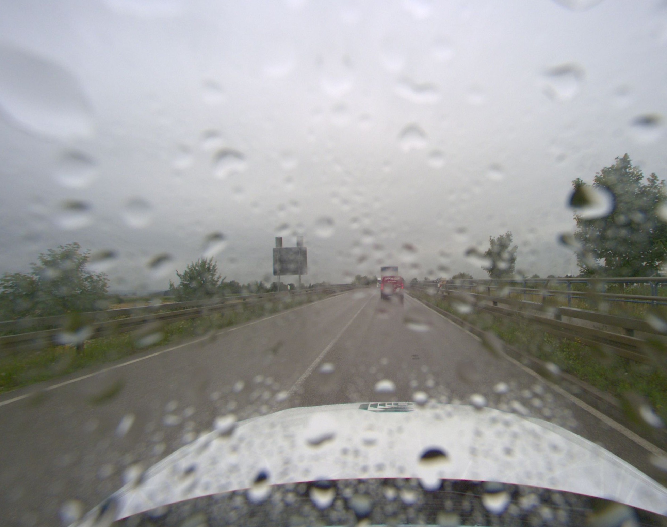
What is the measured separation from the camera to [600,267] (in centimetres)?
1342

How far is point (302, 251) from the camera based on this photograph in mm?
29675

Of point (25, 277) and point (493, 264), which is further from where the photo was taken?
point (493, 264)

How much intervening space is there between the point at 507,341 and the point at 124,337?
30.6ft

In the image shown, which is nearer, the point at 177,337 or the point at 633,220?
the point at 177,337

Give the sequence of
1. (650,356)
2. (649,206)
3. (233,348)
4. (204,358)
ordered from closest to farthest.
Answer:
(650,356)
(204,358)
(233,348)
(649,206)

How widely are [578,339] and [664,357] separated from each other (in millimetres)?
1399

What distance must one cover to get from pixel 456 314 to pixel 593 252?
7636 mm

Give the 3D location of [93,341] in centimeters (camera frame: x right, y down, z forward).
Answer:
(-531, 175, 824)

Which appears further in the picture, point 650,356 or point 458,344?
point 458,344

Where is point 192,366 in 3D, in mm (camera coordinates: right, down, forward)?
(-2528, 1885, 6410)

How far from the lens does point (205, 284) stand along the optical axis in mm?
28005

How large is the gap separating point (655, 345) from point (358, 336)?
20.4 feet

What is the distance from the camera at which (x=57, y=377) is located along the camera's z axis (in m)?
6.20

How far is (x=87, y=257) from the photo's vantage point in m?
13.5

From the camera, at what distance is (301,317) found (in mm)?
14200

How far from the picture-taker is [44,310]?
12.6 meters

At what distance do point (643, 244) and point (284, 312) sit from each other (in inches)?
635

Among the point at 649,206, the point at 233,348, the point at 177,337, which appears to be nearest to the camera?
the point at 233,348

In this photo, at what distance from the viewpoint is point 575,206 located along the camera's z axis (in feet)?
45.9

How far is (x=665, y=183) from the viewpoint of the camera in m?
11.8

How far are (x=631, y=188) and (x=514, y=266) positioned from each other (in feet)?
69.2

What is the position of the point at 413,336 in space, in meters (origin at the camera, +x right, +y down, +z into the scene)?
(2.14, 1.90, 8.42)
